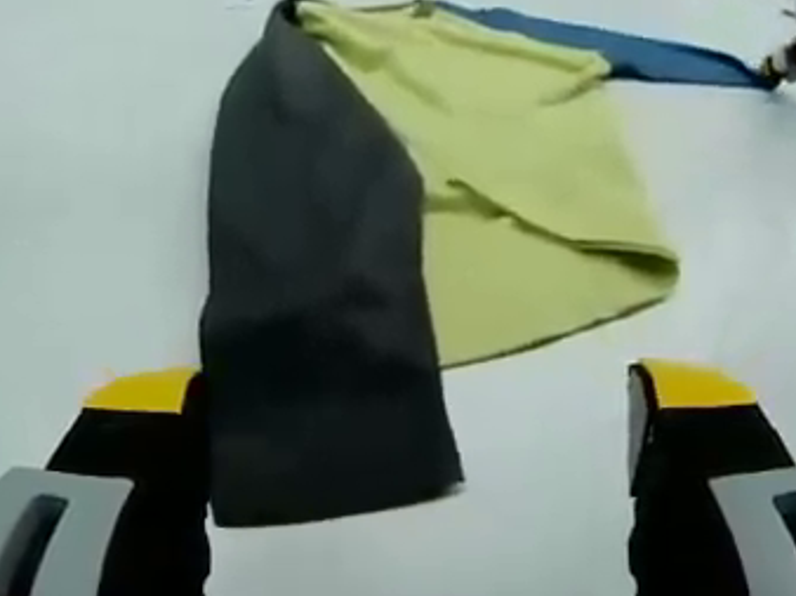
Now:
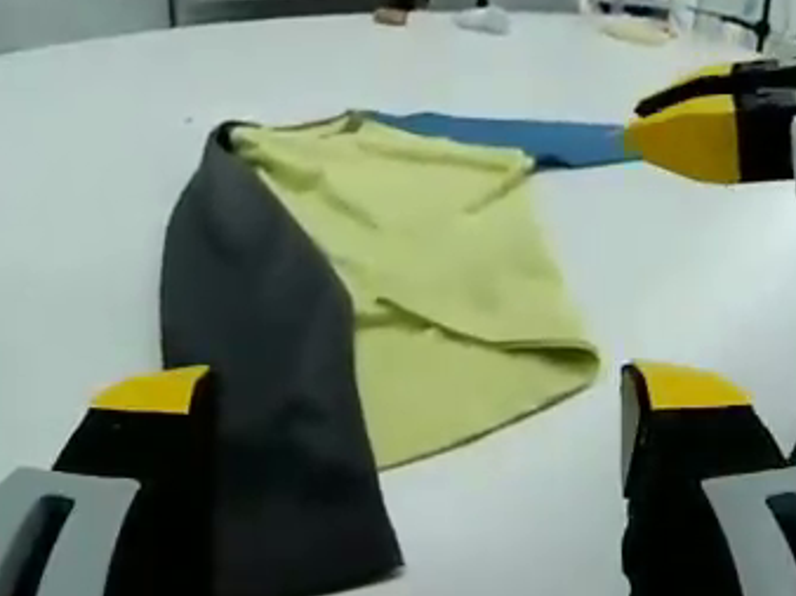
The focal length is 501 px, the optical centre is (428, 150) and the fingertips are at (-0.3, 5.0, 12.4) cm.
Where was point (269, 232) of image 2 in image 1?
[334, 105]
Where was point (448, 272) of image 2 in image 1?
[523, 162]
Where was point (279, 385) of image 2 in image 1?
[338, 266]
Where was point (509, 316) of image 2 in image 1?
[587, 214]
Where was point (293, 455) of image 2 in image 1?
[349, 346]
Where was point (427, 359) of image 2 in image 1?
[500, 249]
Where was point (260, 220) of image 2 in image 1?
[325, 93]
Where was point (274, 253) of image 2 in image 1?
[339, 127]
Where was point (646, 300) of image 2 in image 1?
[727, 218]
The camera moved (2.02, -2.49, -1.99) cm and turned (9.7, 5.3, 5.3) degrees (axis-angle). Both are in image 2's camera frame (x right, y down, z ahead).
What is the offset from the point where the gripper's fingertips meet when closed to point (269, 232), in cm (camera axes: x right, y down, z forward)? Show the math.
Same point in image 1: (334, 105)
Lens distortion: too large to triangulate
Estimated depth ≈ 32.1 cm
Right of the camera ≈ -10.6 cm
Down from the camera ≈ 5.5 cm
From the fingertips = (right, down, depth) - fingertips = (-10.6, 5.5, 32.1) - (-0.3, 5.0, 12.4) = (-10.3, 0.5, 19.7) cm
Between the fingers? no
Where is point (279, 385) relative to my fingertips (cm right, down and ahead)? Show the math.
Same point in image 1: (338, 266)
Lens distortion: too large to triangulate
Estimated depth ≈ 21.0 cm
Right of the camera ≈ -7.0 cm
Down from the camera ≈ 11.1 cm
From the fingertips = (right, down, depth) - fingertips = (-7.0, 11.1, 21.0) - (-0.3, 5.0, 12.4) = (-6.7, 6.1, 8.6) cm
Between the fingers? no
